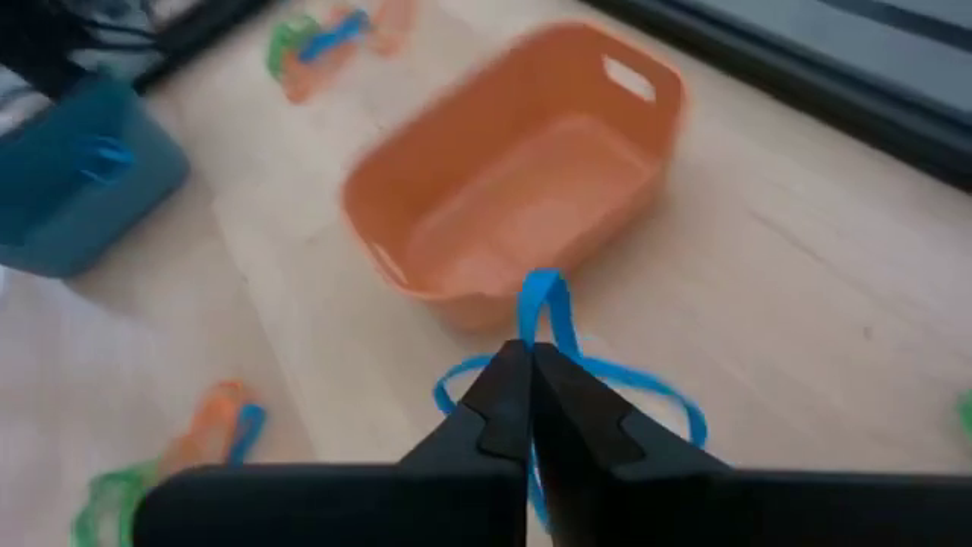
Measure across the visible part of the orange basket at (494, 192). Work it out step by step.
True size ~ 10.8 cm
Edge pixels: (464, 85), (590, 254)
Size in pixels = sqrt((590 - 464)**2 + (254 - 85)**2) = 211 px
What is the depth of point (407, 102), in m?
0.348
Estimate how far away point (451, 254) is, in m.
0.267
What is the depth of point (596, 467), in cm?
6.3
